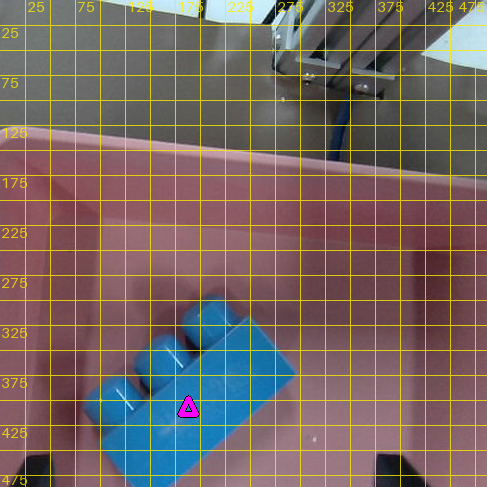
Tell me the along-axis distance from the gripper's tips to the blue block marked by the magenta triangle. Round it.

The along-axis distance from the fingertips to the blue block marked by the magenta triangle works out to 0.09 metres.

